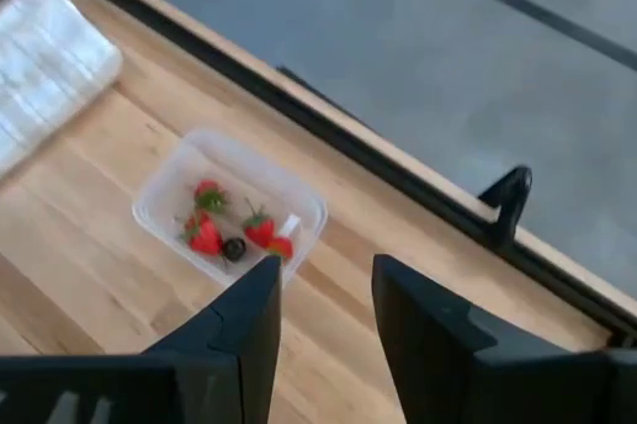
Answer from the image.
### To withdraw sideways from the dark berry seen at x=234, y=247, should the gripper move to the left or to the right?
right

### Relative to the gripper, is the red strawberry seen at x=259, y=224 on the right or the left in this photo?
left

